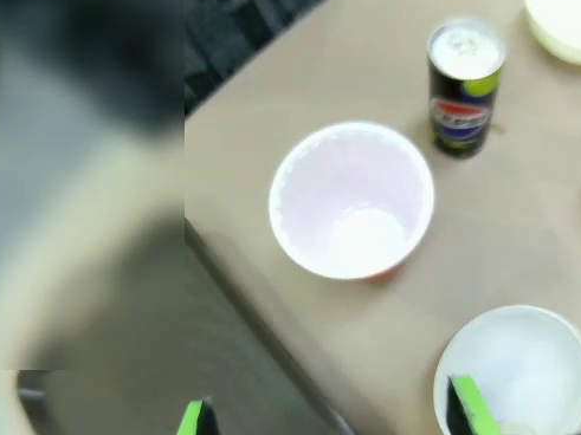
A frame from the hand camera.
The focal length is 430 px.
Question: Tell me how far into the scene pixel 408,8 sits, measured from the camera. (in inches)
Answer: Approximately 16.2 in.

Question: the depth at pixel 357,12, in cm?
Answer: It's about 42.1 cm away.

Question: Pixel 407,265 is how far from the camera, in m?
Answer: The camera is 0.319 m from pixel 407,265.

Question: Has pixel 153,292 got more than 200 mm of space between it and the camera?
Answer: Yep.

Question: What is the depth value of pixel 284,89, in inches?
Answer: 15.7 in, roughly.

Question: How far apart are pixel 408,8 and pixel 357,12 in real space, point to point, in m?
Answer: Roughly 0.055 m in a straight line.

